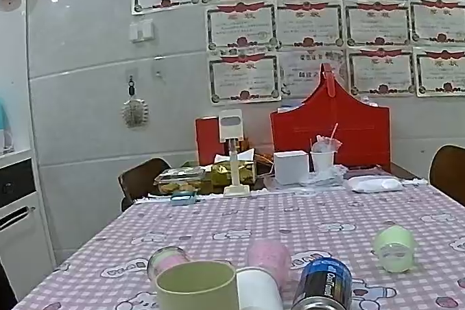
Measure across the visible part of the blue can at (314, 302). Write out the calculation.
True size ≈ 5.9 cm
Endpoints: (294, 301), (350, 304)
Size in pixels = √((350 - 294)² + (304 - 301)²) = 56 px
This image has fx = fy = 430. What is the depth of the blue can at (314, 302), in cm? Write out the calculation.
Distance = focal length · true size / size in pixels = 430 · 5.9 / 56 = 45.3 cm
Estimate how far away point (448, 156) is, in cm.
132.1
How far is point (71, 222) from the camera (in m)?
1.734
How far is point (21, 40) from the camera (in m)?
1.492
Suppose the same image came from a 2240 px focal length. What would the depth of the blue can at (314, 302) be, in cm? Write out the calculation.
Distance = focal length · true size / size in pixels = 2240 · 5.9 / 56 = 236.0 cm
